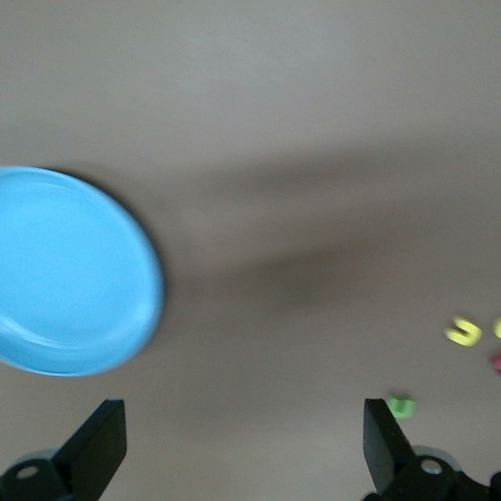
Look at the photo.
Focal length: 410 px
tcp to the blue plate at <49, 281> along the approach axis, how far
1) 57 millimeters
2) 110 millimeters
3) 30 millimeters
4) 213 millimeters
4
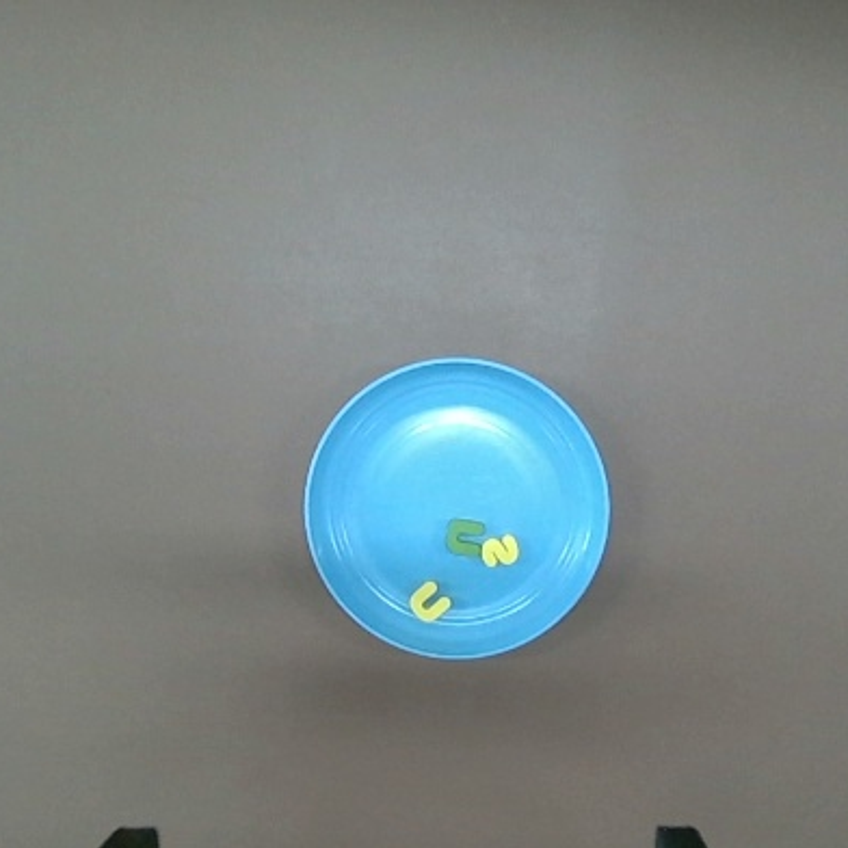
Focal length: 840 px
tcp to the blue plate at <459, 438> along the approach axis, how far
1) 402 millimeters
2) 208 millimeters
1
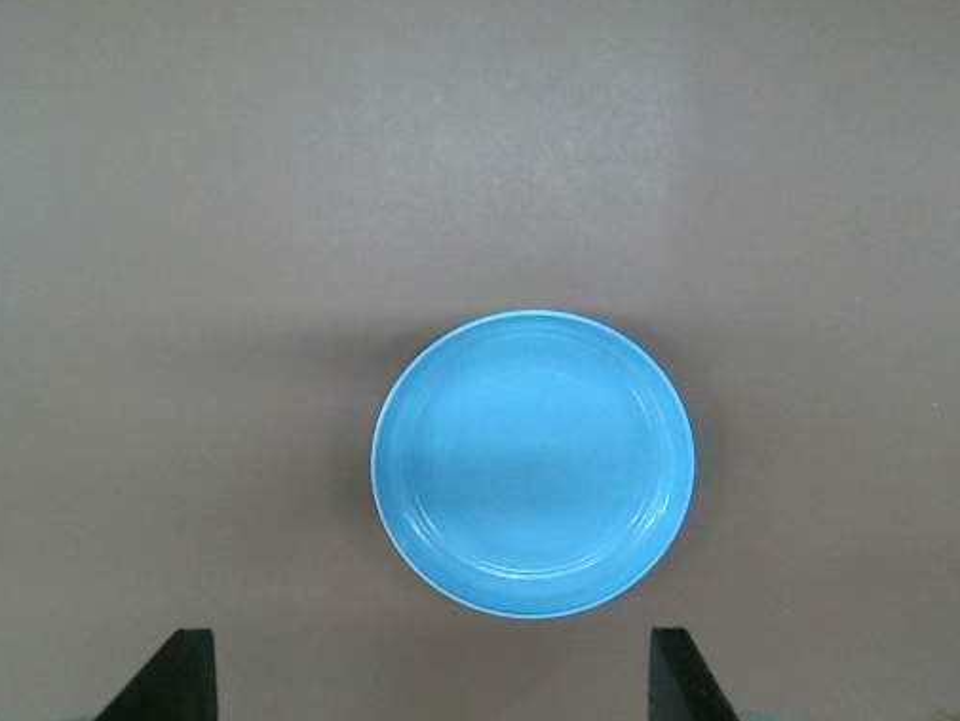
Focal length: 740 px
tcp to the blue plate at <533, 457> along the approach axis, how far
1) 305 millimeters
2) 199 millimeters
1
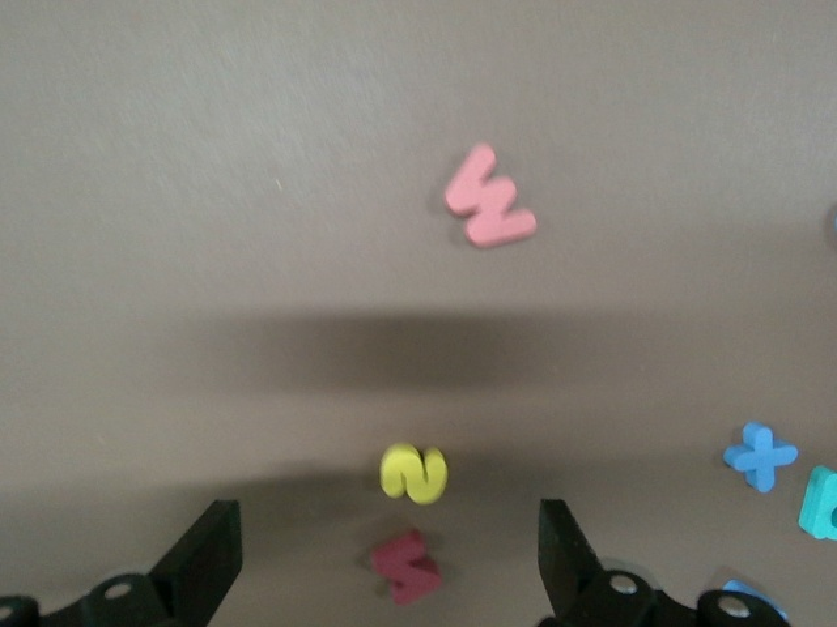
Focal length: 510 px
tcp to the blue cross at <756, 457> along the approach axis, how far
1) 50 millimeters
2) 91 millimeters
1
